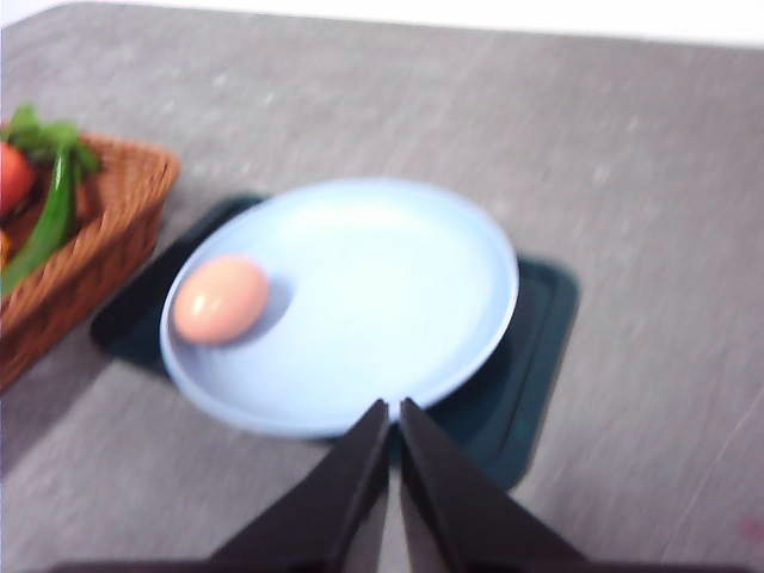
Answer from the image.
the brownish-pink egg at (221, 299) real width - 56 mm
